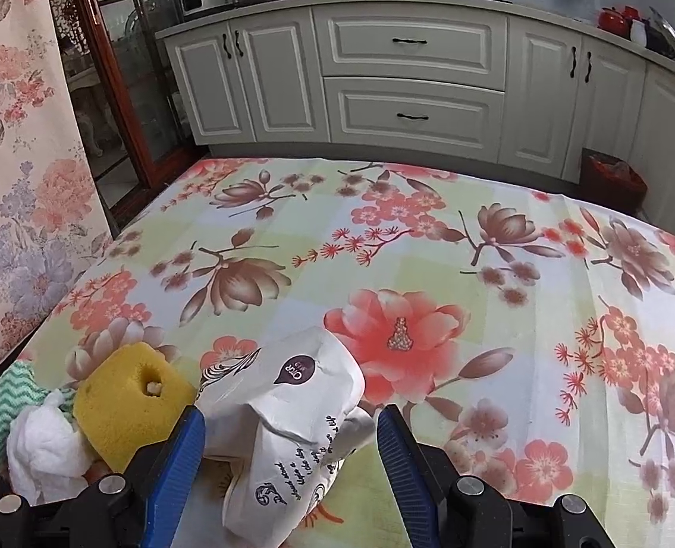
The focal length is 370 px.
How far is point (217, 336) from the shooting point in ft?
0.642

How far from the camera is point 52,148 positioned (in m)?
0.427

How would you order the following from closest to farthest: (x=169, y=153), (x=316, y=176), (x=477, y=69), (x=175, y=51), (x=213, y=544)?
(x=213, y=544) < (x=316, y=176) < (x=477, y=69) < (x=175, y=51) < (x=169, y=153)

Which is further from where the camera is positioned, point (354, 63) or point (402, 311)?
point (354, 63)

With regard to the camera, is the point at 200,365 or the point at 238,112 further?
the point at 238,112

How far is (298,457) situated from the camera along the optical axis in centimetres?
10.4

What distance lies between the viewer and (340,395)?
0.114 meters

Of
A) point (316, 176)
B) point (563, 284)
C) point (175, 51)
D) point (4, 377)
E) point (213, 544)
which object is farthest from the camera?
point (175, 51)

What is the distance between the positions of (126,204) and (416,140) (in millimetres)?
1404

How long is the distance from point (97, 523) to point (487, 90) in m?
1.525

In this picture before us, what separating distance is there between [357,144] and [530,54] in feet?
2.824

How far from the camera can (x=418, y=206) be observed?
0.273 m

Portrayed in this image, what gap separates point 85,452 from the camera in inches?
4.85

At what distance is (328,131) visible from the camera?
5.121ft

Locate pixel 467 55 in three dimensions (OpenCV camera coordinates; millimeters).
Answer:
(505, -828, 1141)

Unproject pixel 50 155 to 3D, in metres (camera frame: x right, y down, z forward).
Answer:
(-0.437, -0.209, 0.427)

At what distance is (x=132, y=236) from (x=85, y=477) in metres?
0.209

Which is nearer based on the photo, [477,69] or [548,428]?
[548,428]

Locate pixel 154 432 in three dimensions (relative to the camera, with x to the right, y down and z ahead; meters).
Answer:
(-0.071, 0.061, 0.121)

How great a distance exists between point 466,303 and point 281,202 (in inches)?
6.48

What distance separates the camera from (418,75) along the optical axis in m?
1.261

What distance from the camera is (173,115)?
72.92 inches

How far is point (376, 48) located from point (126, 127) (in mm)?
1230
